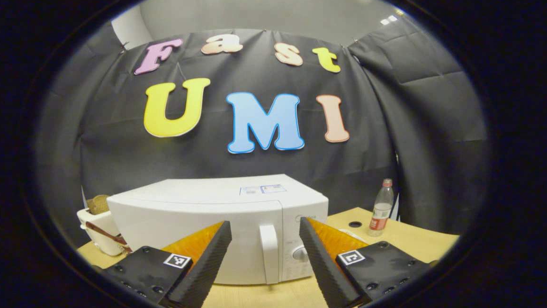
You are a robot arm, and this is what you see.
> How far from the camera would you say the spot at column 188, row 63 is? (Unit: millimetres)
Roughly 612 mm from the viewpoint.
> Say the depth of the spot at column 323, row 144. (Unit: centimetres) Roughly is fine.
Looks like 79 cm.
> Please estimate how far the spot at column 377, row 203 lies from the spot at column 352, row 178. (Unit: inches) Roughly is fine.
I'd say 16 in.
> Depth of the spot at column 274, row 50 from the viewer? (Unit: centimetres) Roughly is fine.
Looks like 77 cm.
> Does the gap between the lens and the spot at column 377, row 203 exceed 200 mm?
Yes
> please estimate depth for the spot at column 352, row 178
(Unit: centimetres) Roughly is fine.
Somewhere near 78 cm.
